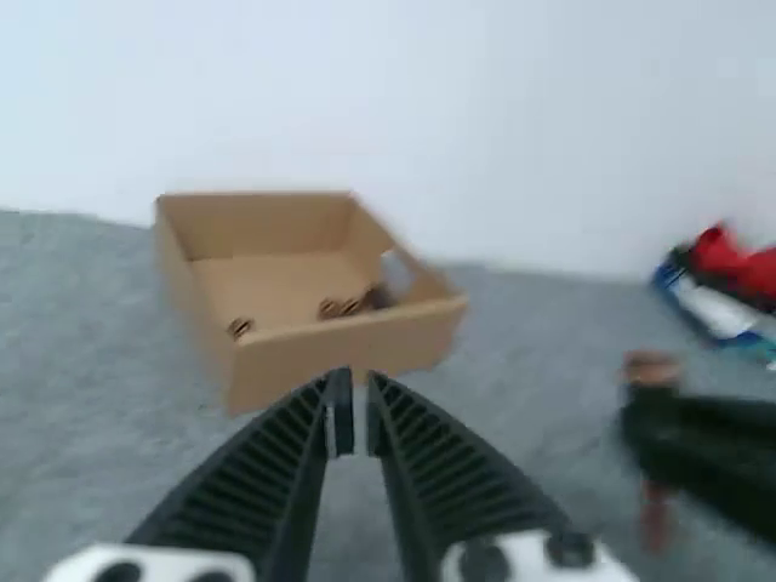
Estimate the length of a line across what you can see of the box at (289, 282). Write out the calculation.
Real size ≈ 19.9 cm
Edge pixels: (180, 309), (409, 253)
Size in the image = √((409 − 180)² + (309 − 253)²) = 236 px
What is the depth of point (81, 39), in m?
0.42
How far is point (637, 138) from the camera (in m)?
0.60
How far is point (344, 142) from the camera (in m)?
0.52
